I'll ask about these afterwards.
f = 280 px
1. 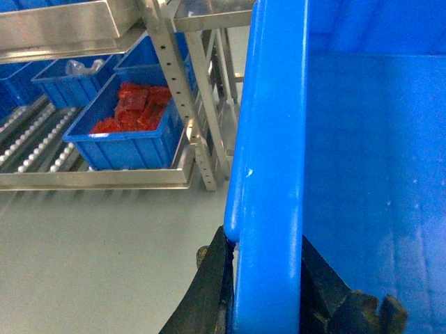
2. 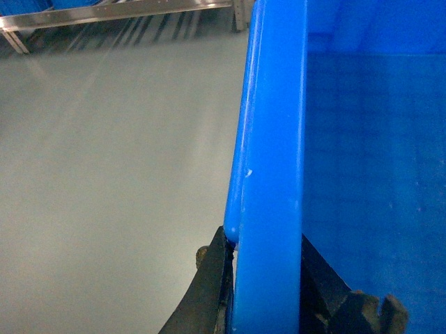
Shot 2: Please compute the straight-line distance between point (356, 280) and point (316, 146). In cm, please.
Approx. 10.9 cm.

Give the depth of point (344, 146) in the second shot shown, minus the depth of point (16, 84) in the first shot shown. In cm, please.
-116.9 cm.

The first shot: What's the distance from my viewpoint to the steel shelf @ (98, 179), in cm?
Approx. 99.4 cm.

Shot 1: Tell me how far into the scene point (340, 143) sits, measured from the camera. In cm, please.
Approx. 24.5 cm.

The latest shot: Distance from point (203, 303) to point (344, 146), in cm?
Approx. 20.7 cm.

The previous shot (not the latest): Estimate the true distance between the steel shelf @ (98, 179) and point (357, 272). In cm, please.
Approx. 96.5 cm.

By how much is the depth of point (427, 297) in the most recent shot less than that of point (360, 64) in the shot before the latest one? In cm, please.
6.9 cm.

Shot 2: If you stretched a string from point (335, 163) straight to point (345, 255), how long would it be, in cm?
Approx. 7.5 cm.

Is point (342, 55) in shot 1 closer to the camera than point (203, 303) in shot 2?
No.

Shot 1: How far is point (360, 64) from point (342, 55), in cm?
Approx. 2.1 cm.

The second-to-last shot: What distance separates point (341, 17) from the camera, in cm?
Approx. 23.6 cm.

